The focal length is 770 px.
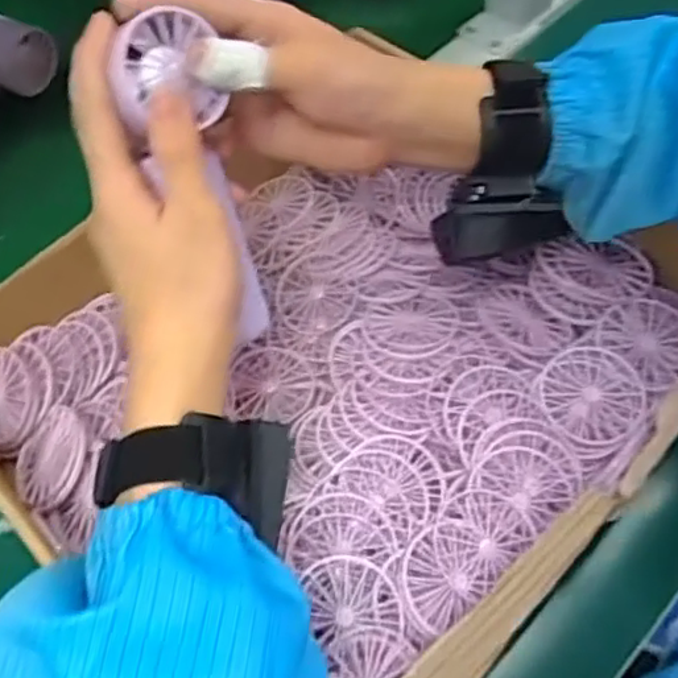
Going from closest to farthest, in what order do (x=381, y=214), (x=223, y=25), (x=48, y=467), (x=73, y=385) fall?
(x=223, y=25) → (x=48, y=467) → (x=73, y=385) → (x=381, y=214)

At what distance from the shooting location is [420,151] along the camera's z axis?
1.226ft

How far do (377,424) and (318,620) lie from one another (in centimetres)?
9.9

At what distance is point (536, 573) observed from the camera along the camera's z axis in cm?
33.9

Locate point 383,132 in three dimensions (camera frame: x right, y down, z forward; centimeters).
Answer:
(2.1, -9.8, 35.7)

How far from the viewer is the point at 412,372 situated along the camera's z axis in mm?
411

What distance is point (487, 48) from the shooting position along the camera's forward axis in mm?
602

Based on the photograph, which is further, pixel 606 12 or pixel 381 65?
pixel 606 12

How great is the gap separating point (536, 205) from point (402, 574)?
0.189m

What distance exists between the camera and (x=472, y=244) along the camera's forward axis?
0.387 m

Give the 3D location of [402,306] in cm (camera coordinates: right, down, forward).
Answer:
(3.6, -1.9, 44.1)

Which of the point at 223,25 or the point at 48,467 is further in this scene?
the point at 48,467

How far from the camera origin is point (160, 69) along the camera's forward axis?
305 mm

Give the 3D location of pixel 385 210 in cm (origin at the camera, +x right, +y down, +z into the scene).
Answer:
(2.9, -8.3, 48.8)

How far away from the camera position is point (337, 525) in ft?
1.212

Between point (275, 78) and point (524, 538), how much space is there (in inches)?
9.45

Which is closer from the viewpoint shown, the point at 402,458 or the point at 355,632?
the point at 355,632

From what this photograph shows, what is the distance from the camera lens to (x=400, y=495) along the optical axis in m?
0.380

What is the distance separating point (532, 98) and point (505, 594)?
0.723ft

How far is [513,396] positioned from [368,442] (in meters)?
0.079

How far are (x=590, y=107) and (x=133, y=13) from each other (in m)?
0.211

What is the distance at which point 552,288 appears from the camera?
43.9 centimetres

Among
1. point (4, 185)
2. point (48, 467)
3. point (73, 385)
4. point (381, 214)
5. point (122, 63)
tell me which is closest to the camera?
point (122, 63)
